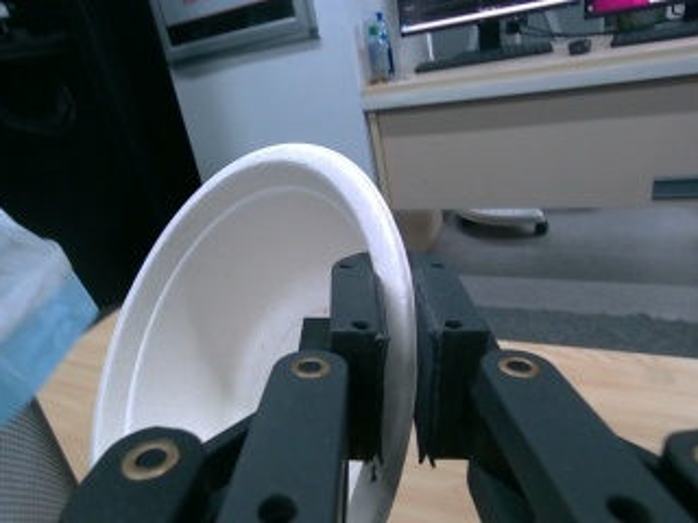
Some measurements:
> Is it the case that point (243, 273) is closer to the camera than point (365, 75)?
Yes
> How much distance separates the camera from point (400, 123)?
1.48 metres
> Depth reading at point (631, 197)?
1.32 metres
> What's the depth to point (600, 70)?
1.18 metres
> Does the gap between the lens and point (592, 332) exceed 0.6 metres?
Yes
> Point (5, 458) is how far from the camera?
0.25 metres
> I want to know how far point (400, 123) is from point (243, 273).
1.37 metres
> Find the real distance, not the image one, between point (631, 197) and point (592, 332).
0.40 metres
